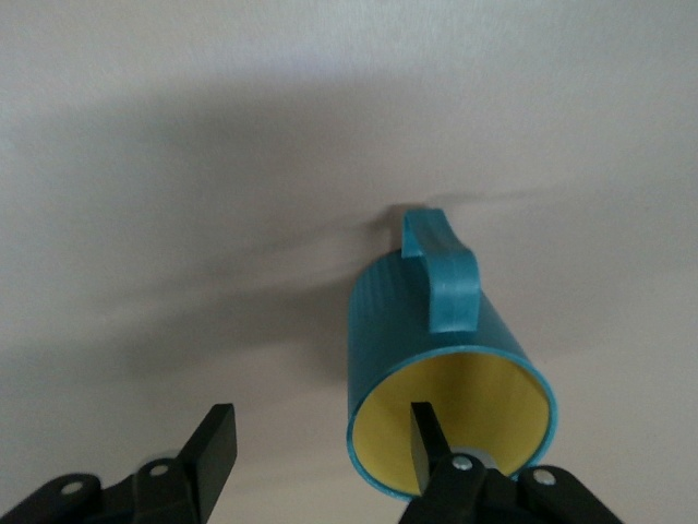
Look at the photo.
- Depth comparison between pixel (x=488, y=46) and the cup at (x=436, y=326): which is farther?
- Pixel (x=488, y=46) is further.
- Could you estimate how far pixel (x=133, y=352) is from the camera?
- The camera is 25.8cm from pixel (x=133, y=352).
- I want to know how far pixel (x=232, y=132) is from the camera.
- Maybe 20.3cm.
- Hey, which is nearer the camera, pixel (x=641, y=308) or pixel (x=545, y=106)?
- Pixel (x=545, y=106) is closest.
